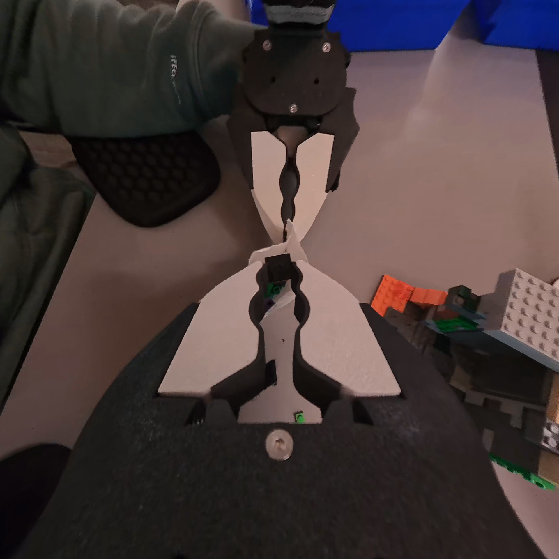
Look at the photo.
### Camera distance of pixel (415,26)? [millimetres] Reply in plain English.
It's about 322 mm away.

### What's the range from the camera to pixel (15,20)? [millimetres] Reply in plain English.
Close to 198 mm.

### Please tell me the depth of pixel (377,160) as seen from the camera. [millimetres] Reply in plain English.
299 mm.

